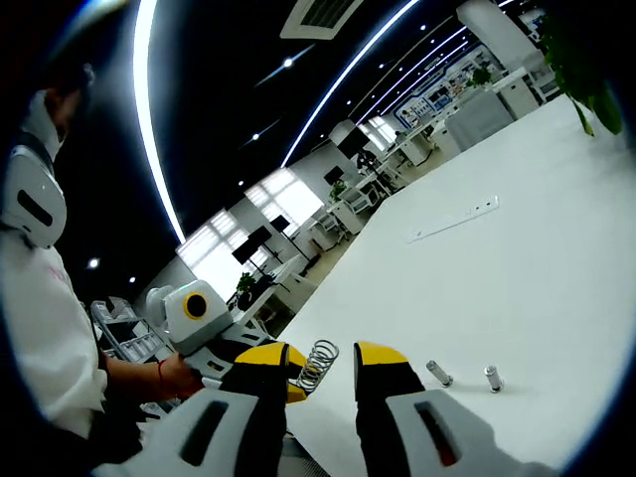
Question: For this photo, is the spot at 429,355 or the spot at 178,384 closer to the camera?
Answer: the spot at 178,384

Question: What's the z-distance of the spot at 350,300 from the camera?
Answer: 0.60 metres

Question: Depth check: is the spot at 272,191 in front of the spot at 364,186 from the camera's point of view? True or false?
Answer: false

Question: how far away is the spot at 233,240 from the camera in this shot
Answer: 4.55 metres

